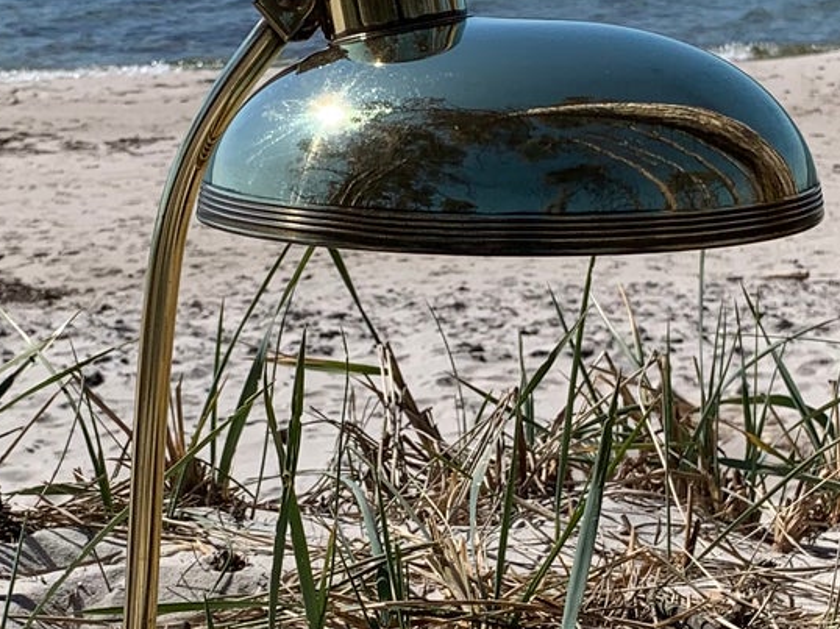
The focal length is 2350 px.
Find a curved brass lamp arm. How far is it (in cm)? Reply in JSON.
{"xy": [164, 269], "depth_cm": 95.7}
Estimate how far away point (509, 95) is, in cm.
78.1
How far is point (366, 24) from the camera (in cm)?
83.9
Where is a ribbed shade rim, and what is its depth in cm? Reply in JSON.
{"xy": [508, 230], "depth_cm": 75.7}
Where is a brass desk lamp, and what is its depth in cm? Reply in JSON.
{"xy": [372, 181], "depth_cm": 78.1}
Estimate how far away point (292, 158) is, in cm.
80.3
